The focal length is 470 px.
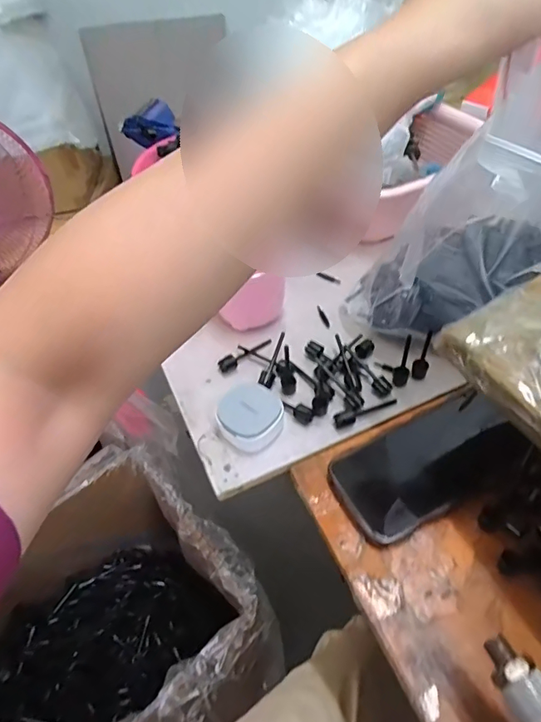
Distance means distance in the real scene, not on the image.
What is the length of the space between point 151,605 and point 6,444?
2.370 feet

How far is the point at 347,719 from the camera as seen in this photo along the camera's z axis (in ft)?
1.39

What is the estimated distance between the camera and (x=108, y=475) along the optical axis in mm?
706

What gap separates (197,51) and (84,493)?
121.3cm

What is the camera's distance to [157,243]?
18.3 centimetres

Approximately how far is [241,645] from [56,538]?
0.35 meters

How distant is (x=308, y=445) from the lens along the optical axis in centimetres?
41.7

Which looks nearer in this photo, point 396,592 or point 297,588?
point 396,592

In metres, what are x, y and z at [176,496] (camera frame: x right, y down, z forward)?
(-0.130, 0.188, 0.659)

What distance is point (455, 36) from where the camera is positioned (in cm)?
18.9

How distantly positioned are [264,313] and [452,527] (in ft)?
0.90

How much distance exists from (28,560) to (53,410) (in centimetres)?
67.6

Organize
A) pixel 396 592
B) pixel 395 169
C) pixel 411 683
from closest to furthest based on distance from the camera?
pixel 411 683
pixel 396 592
pixel 395 169

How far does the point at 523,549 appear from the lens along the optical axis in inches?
13.11

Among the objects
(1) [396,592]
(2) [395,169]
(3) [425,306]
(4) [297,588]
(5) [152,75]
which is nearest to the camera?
(1) [396,592]

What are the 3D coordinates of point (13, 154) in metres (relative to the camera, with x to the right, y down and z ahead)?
(-0.391, -0.314, 0.723)

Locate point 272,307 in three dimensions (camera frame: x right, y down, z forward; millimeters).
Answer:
(2, -57, 508)

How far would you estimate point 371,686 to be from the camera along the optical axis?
1.496 ft

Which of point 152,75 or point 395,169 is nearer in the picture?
point 395,169

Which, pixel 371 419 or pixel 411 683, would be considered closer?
pixel 411 683

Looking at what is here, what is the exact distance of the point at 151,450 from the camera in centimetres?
73.0

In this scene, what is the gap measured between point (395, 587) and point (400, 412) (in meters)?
0.15

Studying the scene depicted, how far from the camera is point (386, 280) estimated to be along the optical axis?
45.2cm
